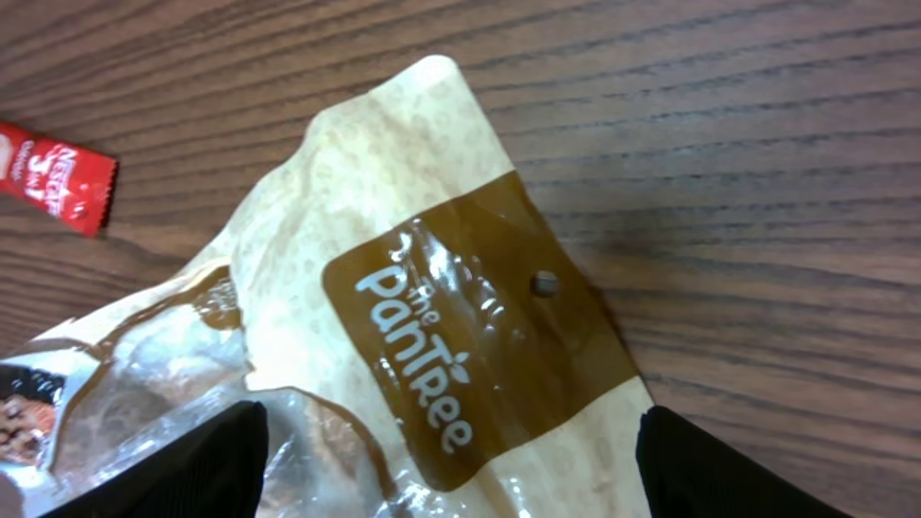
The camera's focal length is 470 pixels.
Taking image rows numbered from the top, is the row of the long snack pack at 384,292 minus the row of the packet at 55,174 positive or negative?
positive

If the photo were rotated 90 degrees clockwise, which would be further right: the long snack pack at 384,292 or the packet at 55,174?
the packet

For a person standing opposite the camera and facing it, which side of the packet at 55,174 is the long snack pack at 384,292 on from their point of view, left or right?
left

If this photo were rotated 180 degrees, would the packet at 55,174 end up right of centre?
yes

